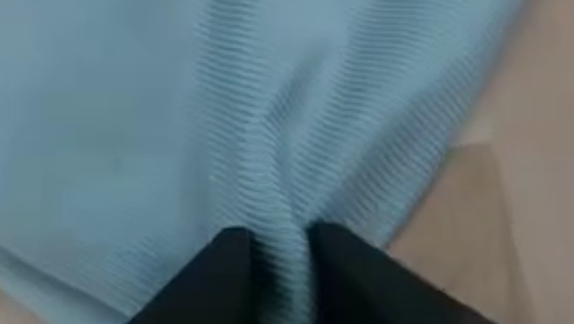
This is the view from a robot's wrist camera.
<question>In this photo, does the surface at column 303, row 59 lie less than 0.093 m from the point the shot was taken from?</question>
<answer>No</answer>
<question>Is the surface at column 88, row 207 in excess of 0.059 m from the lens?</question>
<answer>Yes</answer>
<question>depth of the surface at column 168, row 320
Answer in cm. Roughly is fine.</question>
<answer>That's 7 cm.</answer>
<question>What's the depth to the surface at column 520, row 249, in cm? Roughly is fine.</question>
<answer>It's roughly 11 cm from the lens.</answer>
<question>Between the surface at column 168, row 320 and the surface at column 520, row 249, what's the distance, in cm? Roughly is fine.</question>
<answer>Just about 6 cm.</answer>
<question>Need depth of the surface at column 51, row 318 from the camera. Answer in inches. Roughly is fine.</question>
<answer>Maybe 4 in.</answer>
